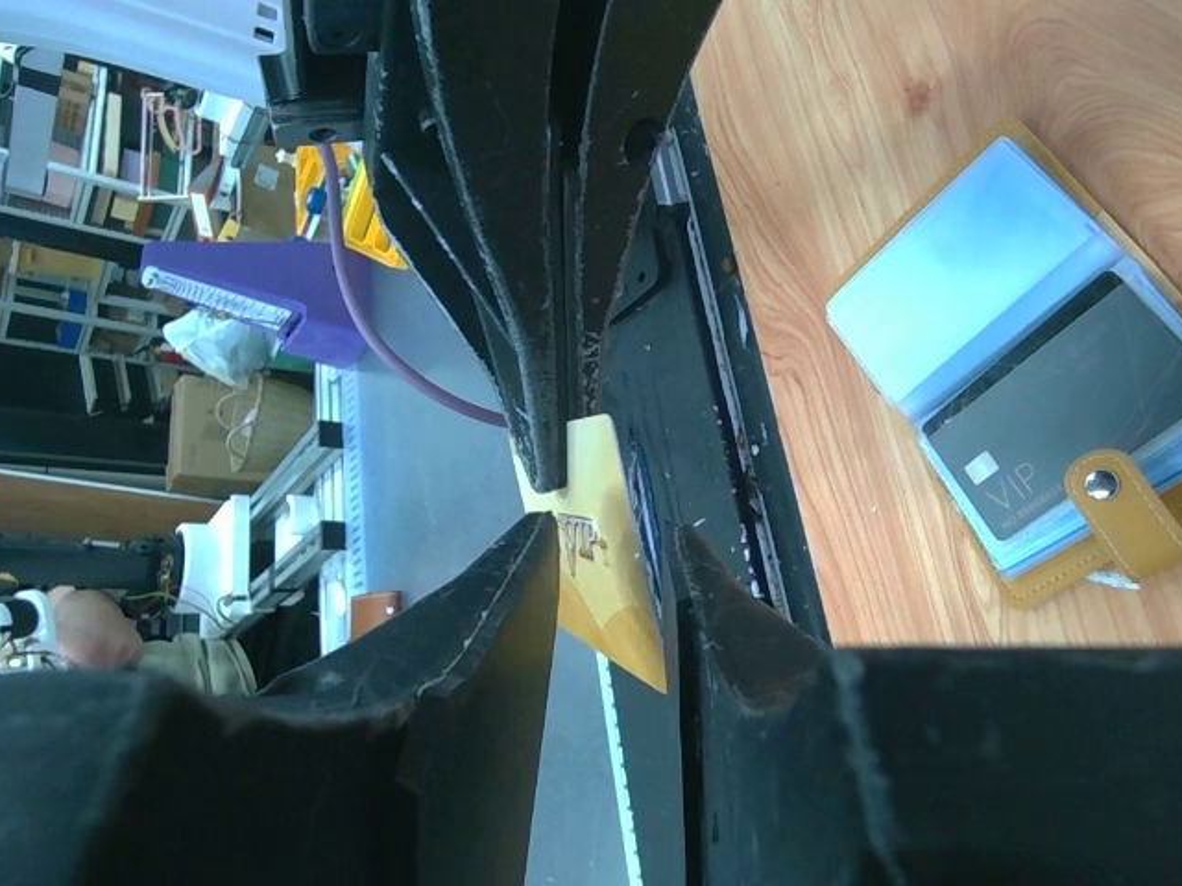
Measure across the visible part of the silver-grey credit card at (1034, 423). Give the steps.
Real size ≈ 8.4 cm
Endpoints: (956, 480), (1167, 328)
Size in pixels = √((1167 − 956)² + (480 − 328)²) = 260 px
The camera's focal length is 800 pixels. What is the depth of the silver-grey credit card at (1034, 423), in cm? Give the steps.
Distance = focal length × real size / size in pixels = 800 × 8.4 / 260 = 25.8 cm
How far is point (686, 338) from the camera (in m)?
0.440
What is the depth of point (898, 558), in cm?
32.3
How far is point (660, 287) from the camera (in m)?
0.459
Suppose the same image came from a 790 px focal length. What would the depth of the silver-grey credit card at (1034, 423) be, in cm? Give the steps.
Distance = focal length × real size / size in pixels = 790 × 8.4 / 260 = 25.5 cm
